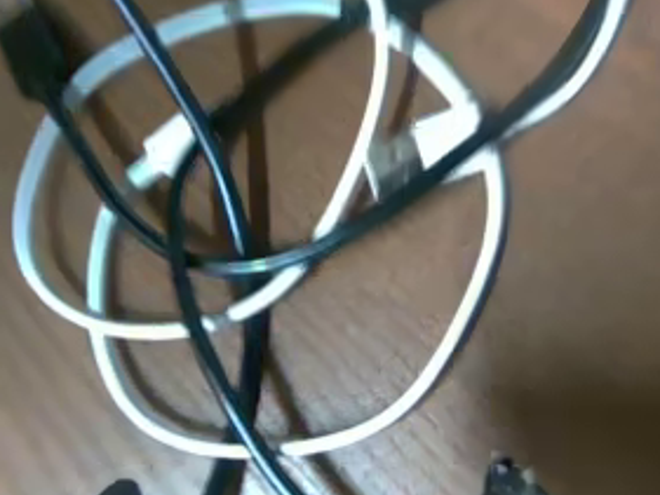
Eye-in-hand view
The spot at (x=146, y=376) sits 18 centimeters from the camera.
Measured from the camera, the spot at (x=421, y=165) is 18 centimeters away.
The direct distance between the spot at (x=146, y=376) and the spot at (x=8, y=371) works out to 4 centimeters.
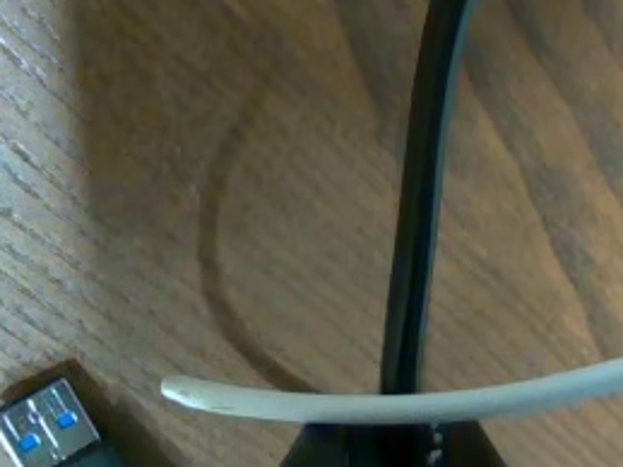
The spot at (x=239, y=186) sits 13 centimeters from the camera.
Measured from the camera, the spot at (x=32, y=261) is 13 centimeters away.
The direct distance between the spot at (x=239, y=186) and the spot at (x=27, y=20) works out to 4 centimeters.
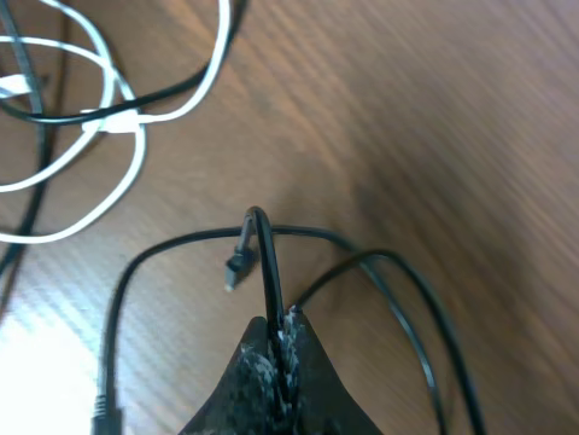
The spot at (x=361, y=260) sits 23 centimeters from the camera.
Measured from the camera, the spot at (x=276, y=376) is 7 centimeters away.
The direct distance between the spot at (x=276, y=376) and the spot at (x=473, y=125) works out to 24 centimeters.
